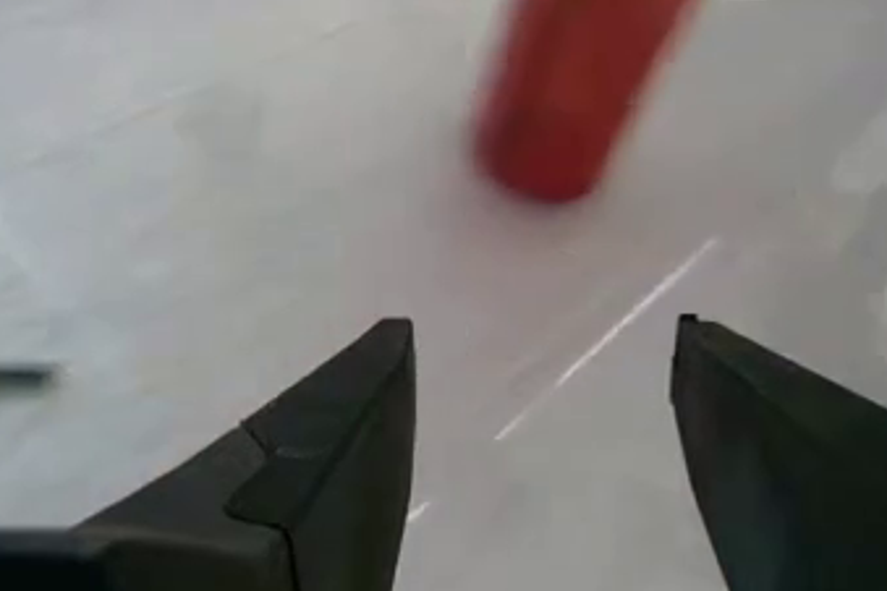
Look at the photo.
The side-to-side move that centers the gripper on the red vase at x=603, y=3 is 27 mm right.
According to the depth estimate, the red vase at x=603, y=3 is 243 mm from the camera.
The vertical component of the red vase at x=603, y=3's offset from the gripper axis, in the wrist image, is 27 mm up.
